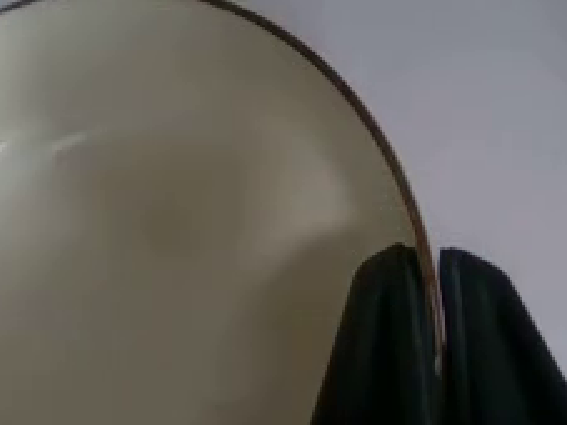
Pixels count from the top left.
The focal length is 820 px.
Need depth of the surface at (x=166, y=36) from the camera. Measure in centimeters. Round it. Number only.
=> 16
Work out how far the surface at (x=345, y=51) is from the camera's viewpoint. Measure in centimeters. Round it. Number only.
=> 23
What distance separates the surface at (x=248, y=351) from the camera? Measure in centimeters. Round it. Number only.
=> 16
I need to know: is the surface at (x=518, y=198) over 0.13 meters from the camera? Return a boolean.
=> True
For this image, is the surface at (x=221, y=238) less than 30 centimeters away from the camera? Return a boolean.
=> True
